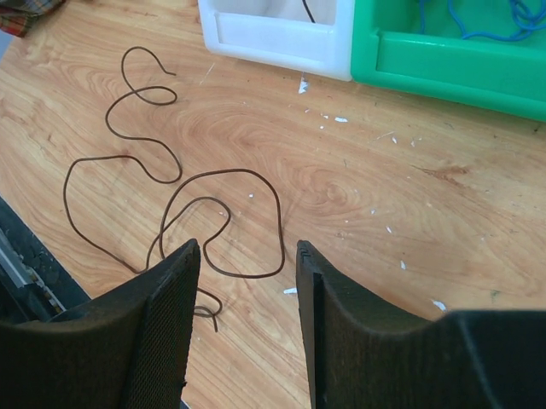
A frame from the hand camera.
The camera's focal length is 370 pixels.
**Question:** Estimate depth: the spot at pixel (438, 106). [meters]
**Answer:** Roughly 0.215 m.

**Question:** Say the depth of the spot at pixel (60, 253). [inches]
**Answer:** I'd estimate 13.1 in.

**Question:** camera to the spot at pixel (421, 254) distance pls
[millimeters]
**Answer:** Roughly 198 mm.

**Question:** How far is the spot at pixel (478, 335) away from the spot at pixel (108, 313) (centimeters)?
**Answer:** Somewhere around 6.7 cm.

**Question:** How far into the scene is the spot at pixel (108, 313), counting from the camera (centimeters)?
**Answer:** It's 7.4 cm away.

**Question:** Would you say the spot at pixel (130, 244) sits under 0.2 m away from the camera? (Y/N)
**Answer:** N

